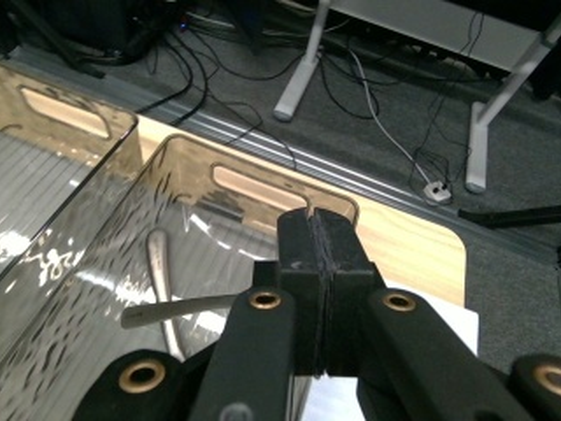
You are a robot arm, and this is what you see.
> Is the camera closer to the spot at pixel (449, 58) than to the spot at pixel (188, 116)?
No
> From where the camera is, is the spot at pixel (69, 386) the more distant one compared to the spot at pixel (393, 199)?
No
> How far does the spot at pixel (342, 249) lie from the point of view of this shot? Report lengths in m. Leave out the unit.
0.09
